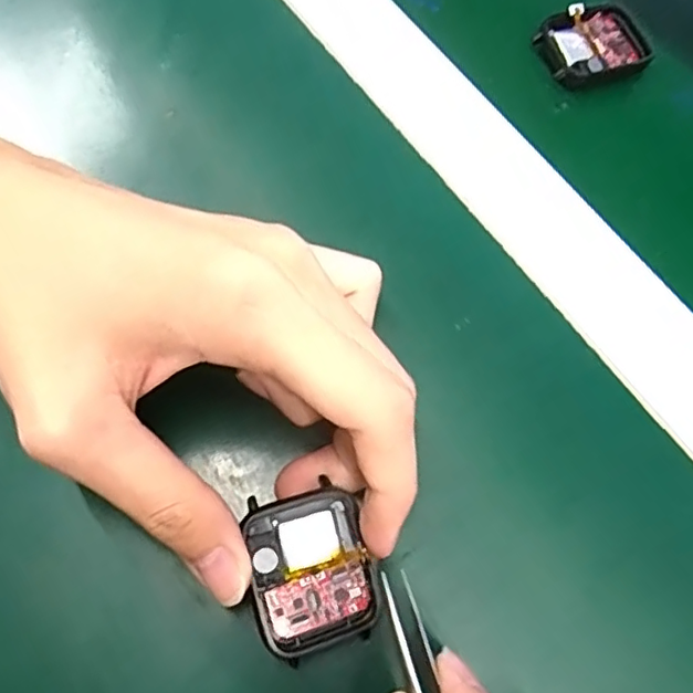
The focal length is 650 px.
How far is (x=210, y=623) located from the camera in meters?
0.197

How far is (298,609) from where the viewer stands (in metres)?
0.189

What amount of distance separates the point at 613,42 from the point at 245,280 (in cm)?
23.1

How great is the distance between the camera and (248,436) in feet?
0.771

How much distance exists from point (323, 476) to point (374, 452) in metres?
0.035

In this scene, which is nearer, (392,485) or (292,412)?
(392,485)

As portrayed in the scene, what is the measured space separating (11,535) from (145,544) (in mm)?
40

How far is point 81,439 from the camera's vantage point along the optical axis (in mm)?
162

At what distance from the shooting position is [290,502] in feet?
0.631

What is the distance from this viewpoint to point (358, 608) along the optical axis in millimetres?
193

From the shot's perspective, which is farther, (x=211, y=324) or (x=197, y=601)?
(x=197, y=601)

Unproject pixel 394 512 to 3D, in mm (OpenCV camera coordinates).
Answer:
(13, 46, 179)

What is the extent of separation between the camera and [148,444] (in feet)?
0.569

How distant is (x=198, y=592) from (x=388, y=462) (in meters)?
0.079

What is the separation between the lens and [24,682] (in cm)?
18.4

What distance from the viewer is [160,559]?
20.0cm

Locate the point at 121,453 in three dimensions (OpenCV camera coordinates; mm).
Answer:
(-59, 28, 168)

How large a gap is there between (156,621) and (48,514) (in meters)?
0.047

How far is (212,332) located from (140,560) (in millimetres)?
86

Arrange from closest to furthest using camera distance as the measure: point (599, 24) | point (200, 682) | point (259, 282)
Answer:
point (259, 282) < point (200, 682) < point (599, 24)

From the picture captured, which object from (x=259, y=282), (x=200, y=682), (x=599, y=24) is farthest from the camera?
(x=599, y=24)

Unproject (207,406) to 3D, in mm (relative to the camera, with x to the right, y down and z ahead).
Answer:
(-49, 21, 228)

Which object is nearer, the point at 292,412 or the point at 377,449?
the point at 377,449
